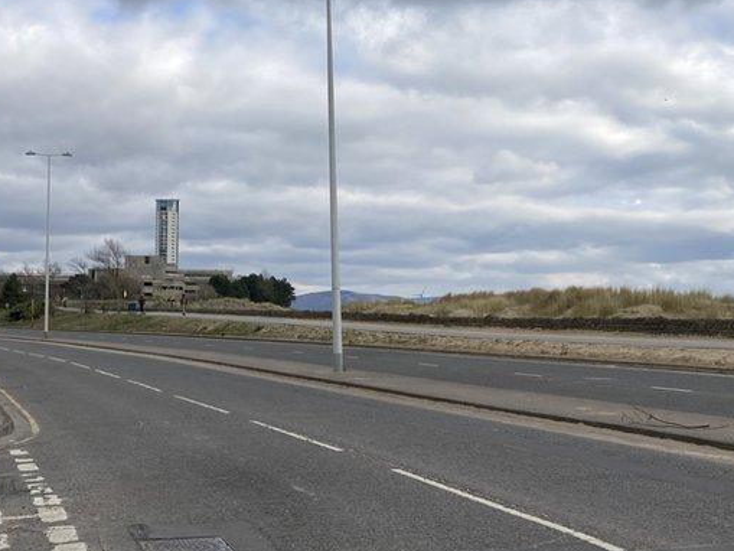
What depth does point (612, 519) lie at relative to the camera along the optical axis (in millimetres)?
8279

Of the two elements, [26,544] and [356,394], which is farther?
[356,394]

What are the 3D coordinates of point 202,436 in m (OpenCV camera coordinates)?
(-2.45, 2.40, 13.65)

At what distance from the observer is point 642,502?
9104 millimetres

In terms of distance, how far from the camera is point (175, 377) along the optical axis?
86.4 ft

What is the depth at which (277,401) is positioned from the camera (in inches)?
759

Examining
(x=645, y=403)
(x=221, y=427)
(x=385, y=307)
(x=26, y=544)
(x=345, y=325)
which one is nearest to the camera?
(x=26, y=544)

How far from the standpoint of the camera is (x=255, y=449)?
1232cm

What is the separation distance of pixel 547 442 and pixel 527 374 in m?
13.0

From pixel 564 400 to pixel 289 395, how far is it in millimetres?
5855

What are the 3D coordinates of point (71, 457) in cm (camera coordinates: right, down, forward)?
(-379, 234, 1155)

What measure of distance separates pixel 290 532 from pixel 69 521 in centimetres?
197

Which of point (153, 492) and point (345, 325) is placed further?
point (345, 325)

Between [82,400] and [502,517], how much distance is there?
44.6 ft

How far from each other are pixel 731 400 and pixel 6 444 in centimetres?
1389

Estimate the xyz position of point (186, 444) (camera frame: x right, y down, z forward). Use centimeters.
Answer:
(-251, 236, 1271)

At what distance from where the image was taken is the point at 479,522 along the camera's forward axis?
8035 mm

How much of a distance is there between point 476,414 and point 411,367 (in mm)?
12446

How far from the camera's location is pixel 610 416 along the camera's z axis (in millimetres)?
16138

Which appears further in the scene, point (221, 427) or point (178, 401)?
point (178, 401)

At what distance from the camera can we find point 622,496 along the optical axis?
9.36 metres

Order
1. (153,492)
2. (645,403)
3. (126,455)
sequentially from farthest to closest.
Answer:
(645,403) → (126,455) → (153,492)

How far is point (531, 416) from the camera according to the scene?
55.3 ft
